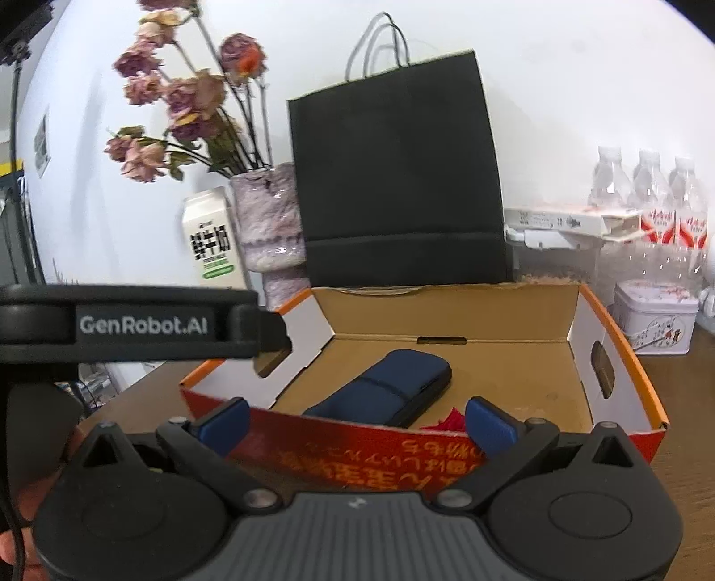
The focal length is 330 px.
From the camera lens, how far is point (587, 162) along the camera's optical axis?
1.079 ft

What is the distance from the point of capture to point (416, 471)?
17.5 cm

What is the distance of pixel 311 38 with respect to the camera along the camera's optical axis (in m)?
0.398

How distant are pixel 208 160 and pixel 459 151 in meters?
0.371

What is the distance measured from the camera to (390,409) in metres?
0.244

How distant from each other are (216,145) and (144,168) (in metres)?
0.113

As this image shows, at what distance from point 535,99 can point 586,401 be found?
379 mm

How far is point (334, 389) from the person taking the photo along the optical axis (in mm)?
336

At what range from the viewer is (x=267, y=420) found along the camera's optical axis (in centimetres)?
20.1

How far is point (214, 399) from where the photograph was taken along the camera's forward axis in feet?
0.711

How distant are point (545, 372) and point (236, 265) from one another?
0.439 meters

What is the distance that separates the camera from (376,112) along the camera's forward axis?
1.070 ft

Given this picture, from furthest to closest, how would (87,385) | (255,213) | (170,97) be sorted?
(87,385) → (255,213) → (170,97)

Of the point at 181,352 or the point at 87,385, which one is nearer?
the point at 181,352

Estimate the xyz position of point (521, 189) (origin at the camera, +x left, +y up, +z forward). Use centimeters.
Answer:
(-22.3, 18.3, 39.0)

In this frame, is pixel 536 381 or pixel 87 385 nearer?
pixel 536 381

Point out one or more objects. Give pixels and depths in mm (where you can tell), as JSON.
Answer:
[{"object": "box", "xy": [620, 353], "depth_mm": 186}, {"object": "small red scrap", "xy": [451, 418]}]

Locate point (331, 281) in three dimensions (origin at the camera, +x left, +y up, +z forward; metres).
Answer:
(0.037, 0.055, 0.441)
